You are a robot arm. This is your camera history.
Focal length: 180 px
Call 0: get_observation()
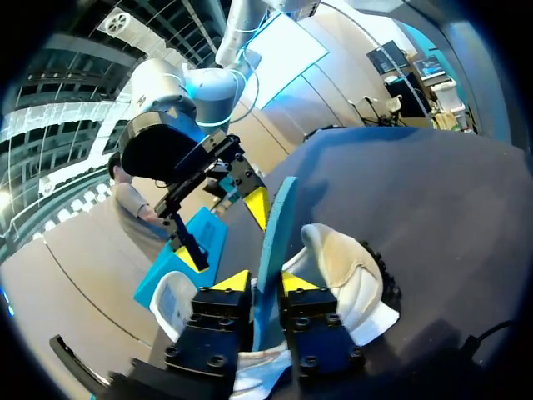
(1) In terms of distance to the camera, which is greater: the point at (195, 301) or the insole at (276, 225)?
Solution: insole at (276, 225)
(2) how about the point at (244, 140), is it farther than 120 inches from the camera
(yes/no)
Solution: No.
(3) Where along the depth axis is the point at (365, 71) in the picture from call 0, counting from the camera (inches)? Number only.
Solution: 60.4
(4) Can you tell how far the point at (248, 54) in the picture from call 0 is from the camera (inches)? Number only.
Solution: 17.9
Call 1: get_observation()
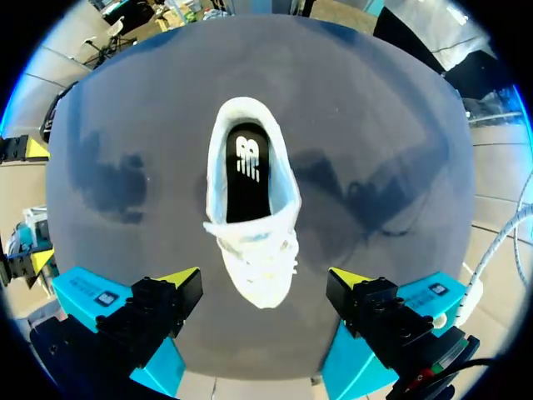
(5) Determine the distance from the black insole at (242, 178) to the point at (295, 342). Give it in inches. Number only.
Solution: 14.4
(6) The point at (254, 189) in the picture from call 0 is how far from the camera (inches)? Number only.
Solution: 6.0
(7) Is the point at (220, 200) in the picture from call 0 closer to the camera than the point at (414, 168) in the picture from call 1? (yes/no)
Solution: No.
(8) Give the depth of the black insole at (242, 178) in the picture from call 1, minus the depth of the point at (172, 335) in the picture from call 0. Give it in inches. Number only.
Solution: 5.7
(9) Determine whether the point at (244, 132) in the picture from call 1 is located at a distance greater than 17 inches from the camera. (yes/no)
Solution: No.
